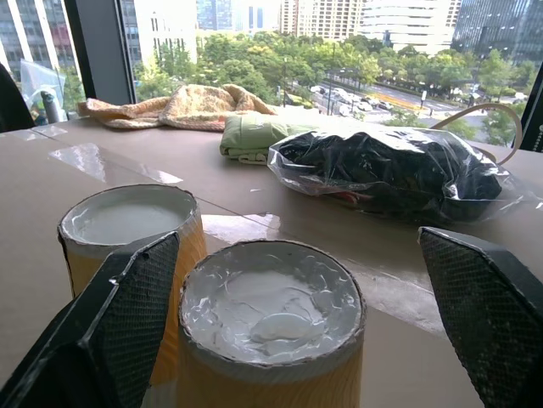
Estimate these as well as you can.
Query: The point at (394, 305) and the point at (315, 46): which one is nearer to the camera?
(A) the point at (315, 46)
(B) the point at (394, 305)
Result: (B)
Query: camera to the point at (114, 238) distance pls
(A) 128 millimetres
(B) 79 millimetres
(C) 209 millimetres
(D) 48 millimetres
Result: (A)
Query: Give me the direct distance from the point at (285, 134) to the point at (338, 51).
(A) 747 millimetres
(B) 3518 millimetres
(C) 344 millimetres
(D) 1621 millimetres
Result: (A)
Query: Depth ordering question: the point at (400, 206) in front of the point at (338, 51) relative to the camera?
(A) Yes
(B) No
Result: (A)
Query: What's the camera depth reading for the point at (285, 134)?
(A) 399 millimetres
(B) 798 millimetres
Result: (A)
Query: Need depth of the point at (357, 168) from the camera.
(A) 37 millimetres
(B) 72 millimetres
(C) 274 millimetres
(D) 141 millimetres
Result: (C)
